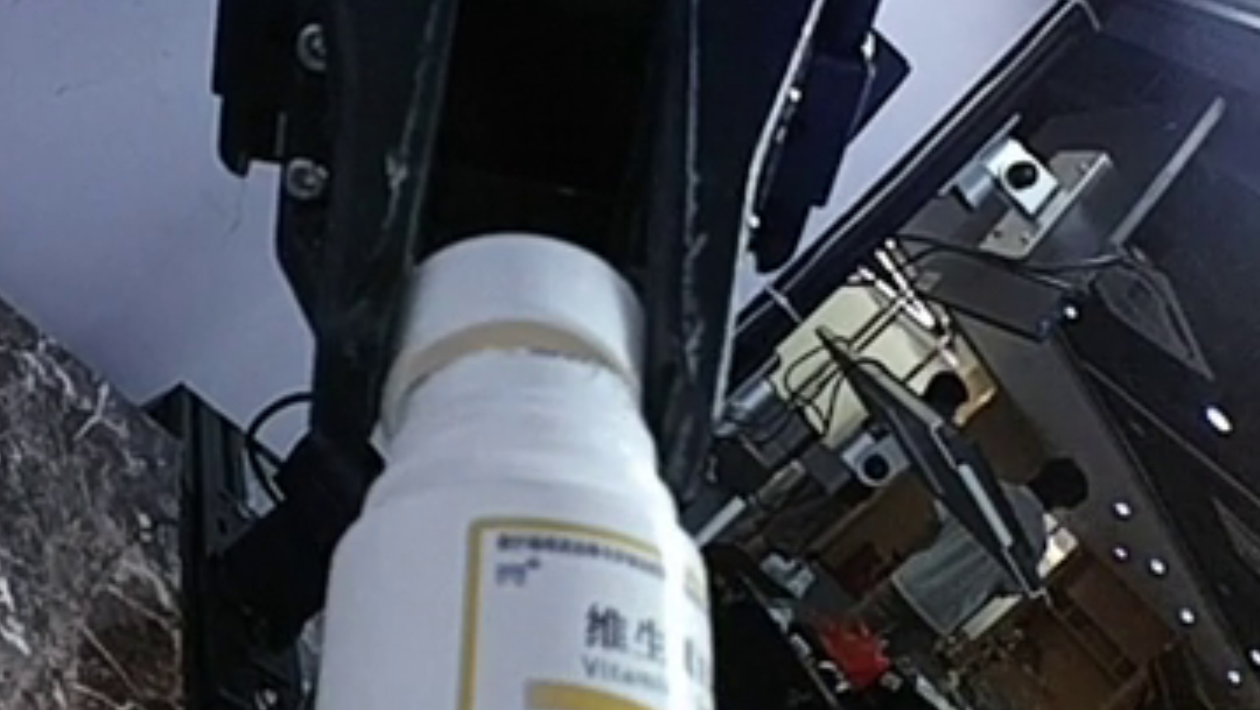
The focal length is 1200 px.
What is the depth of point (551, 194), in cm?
18.7
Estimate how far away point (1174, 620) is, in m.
4.759
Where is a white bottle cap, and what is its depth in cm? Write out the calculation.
Location: (498, 288)
Opposite edges: (402, 338), (637, 301)
Apparent span = √((637 - 402)² + (338 - 301)²) = 238 px
True span ≈ 2.4 cm
Depth = focal length × true span / apparent span = 1200 × 2.4 / 238 = 12.1 cm
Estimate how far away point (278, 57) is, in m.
0.189
